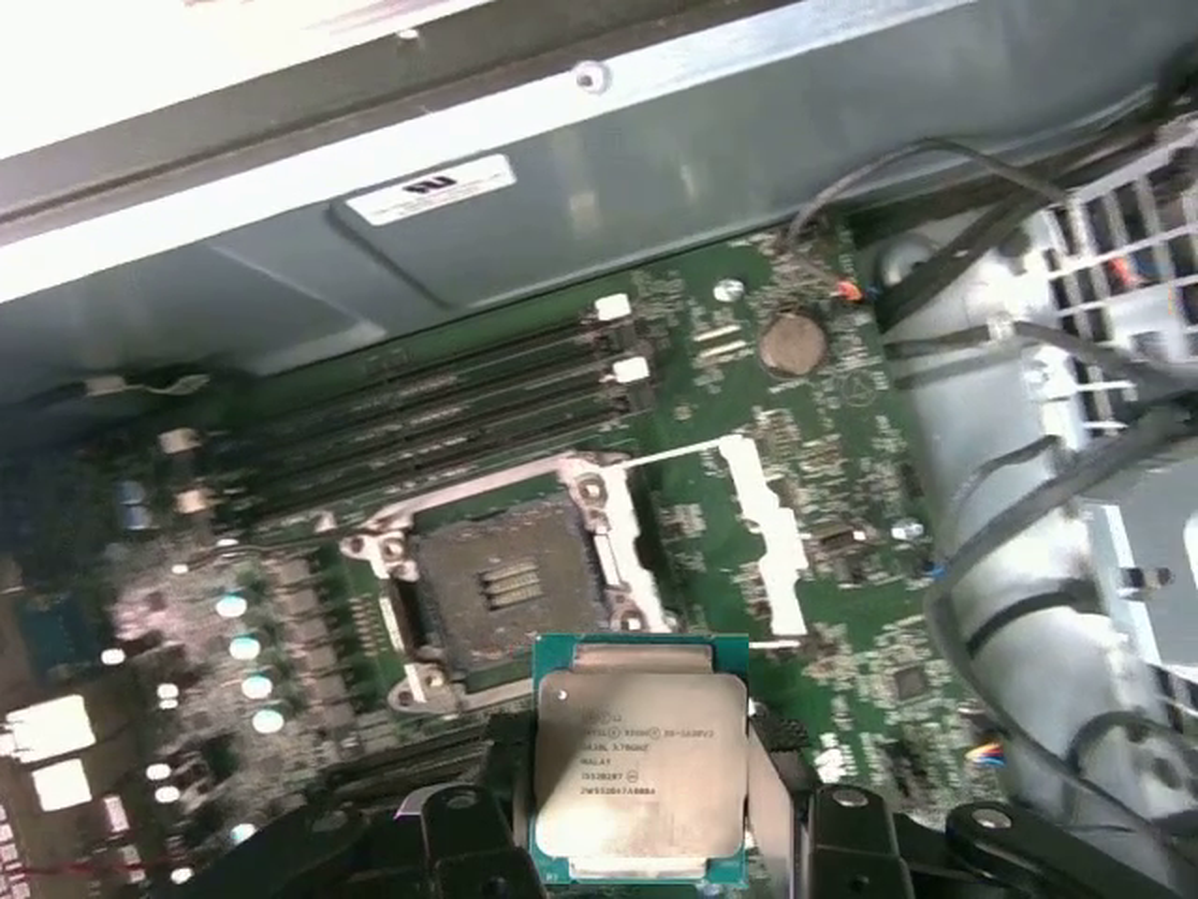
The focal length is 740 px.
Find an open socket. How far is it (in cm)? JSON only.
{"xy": [495, 589], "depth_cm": 25.3}
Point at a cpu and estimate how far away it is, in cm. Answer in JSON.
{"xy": [635, 761], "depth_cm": 14.7}
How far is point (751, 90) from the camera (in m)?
0.138
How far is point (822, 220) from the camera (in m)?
0.242
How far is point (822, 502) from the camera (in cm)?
25.3
